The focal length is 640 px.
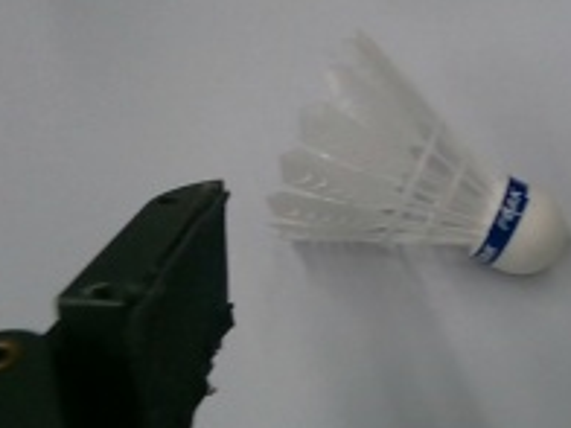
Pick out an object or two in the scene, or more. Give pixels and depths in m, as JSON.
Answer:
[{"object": "white shuttlecock", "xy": [409, 193], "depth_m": 0.164}]

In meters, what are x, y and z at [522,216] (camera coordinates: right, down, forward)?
(0.065, 0.001, 0.166)

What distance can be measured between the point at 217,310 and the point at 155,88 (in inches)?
6.79

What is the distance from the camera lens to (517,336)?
0.17m

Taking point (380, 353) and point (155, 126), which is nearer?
point (380, 353)

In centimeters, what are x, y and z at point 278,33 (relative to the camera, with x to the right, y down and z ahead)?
(-0.2, -7.3, 25.5)

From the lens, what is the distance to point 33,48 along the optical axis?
0.28 metres

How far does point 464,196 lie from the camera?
0.17 m

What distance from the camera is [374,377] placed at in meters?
0.18

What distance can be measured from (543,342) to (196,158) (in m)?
0.13

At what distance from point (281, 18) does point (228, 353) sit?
0.461ft

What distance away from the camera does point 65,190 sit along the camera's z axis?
23.4 cm

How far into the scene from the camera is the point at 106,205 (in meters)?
0.23

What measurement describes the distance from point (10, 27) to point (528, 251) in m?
0.24

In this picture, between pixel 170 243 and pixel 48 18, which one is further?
pixel 48 18

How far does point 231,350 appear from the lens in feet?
0.62

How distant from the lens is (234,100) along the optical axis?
24.1cm

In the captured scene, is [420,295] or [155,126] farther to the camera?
[155,126]
